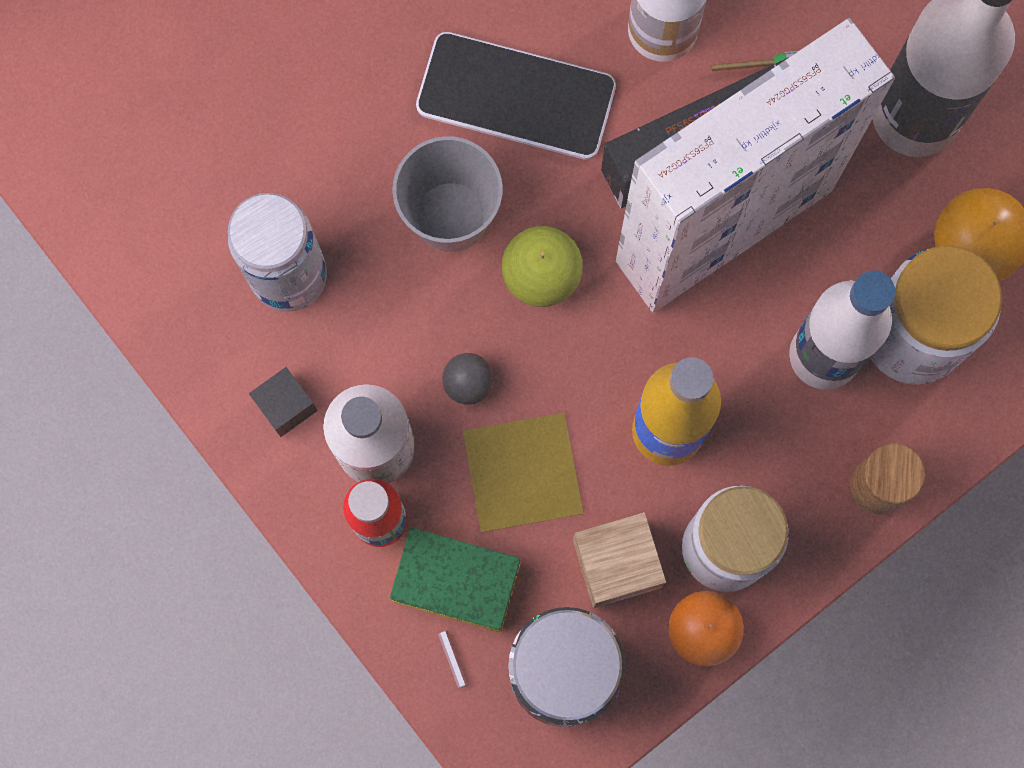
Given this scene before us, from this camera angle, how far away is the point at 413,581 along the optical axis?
156.4 cm

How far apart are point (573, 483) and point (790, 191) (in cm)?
29.9

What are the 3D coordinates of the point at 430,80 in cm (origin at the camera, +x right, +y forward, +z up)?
(-7.0, 167.0, 26.0)

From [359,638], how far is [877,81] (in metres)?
0.61

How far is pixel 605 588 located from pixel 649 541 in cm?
5.1

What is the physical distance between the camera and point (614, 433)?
5.320 ft

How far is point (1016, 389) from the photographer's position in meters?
1.63

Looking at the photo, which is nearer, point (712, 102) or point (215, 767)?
point (712, 102)

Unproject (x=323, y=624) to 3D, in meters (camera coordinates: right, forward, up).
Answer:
(-0.224, 2.318, -0.286)

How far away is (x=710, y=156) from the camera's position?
136.5 centimetres

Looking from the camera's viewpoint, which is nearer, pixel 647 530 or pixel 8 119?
pixel 647 530

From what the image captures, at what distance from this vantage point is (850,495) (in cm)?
161.1

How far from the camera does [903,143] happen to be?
1.64m

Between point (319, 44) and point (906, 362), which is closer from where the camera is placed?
point (906, 362)

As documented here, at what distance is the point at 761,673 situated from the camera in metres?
2.31

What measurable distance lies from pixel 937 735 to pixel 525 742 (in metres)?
0.88

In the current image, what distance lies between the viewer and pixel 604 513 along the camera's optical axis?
1.61 m
